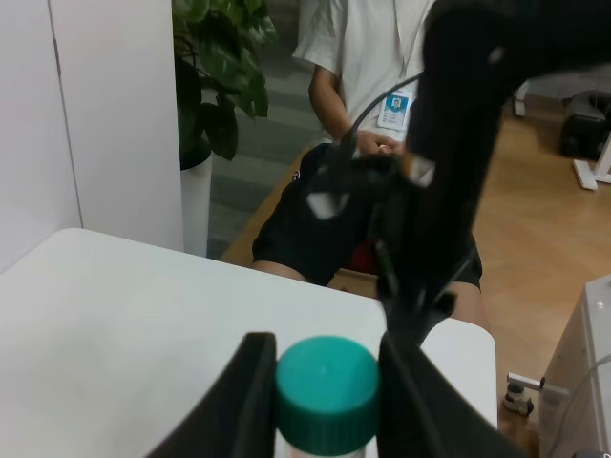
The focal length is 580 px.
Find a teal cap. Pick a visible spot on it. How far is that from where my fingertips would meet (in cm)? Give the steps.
Where the fingertips would meet: pixel (327, 373), depth ≈ 12.4 cm
Teal cap: pixel (326, 389), depth ≈ 10.6 cm
Forward = object depth - fingertip depth = 10.6 - 12.4 = -1.8 cm
Right of the fingertips ≈ -0.1 cm
Down from the fingertips ≈ -0.1 cm
Total distance = √(forward² + right² + down²) = √((-1.8)² + (-0.1)² + (-0.1)²) = 1.8 cm
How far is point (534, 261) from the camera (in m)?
2.129
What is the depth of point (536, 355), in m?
1.703
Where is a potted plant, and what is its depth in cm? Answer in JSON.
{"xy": [214, 86], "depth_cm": 140.0}
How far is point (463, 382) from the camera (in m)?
0.596
